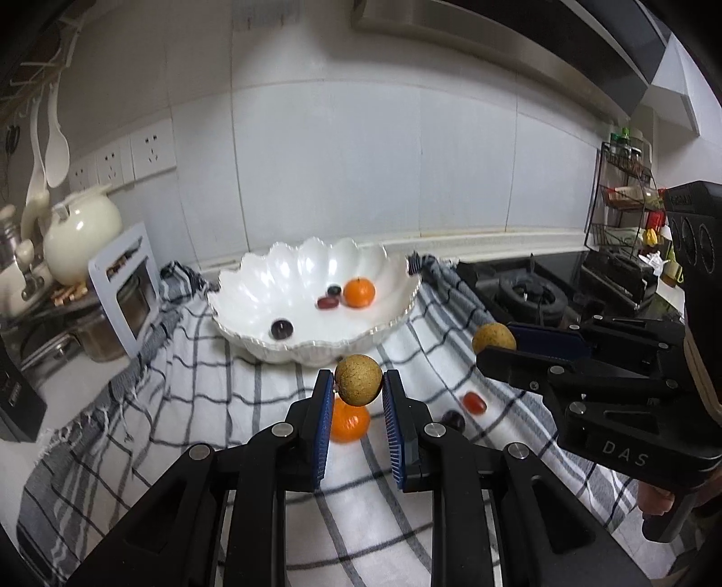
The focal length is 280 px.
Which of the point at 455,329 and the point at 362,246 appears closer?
the point at 455,329

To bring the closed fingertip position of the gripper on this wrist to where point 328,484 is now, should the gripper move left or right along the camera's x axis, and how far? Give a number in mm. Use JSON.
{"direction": "left", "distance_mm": 25}

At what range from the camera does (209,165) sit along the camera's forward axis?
1.218 feet

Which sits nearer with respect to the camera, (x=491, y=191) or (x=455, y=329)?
(x=455, y=329)

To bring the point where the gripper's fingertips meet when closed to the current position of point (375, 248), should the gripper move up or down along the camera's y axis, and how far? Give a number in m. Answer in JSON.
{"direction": "up", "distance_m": 0.131}

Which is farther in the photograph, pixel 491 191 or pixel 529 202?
pixel 529 202

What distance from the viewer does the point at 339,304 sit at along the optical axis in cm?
41.4

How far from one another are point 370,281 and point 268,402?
0.744 feet

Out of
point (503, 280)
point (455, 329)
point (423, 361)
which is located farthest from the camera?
point (503, 280)

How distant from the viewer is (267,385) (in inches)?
11.61

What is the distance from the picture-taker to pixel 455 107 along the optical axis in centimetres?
41.6

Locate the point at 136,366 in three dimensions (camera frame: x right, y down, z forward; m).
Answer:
(-0.295, 0.080, 0.276)

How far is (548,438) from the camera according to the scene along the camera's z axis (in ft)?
0.664

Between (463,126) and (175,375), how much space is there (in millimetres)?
650

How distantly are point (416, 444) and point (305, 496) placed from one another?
0.580 ft

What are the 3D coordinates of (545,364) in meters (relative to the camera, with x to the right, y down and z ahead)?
(0.088, 0.027, 0.106)

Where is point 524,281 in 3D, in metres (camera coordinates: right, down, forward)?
(0.276, -0.042, 0.400)

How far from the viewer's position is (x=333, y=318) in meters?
0.389

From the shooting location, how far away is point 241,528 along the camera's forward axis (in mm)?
41

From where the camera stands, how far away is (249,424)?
0.815 feet

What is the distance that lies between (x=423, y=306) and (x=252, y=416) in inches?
11.12

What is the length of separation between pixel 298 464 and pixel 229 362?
294mm

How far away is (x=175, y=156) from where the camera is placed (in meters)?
0.339

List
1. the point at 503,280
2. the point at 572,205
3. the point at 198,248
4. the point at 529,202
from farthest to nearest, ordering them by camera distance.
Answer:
the point at 572,205 → the point at 529,202 → the point at 198,248 → the point at 503,280

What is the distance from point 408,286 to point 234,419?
27.1 centimetres

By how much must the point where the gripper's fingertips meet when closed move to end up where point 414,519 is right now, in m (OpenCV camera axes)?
(0.046, 0.136, 0.040)

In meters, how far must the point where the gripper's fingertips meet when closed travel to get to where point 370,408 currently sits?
0.157
